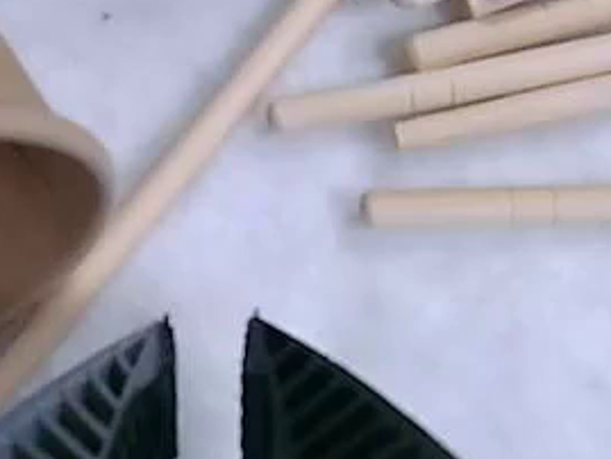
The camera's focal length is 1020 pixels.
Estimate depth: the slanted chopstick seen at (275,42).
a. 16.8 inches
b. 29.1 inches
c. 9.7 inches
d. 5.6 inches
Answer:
d
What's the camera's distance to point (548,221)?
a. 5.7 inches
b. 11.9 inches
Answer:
a
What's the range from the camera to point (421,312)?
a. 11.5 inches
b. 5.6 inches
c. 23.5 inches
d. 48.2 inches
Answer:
b
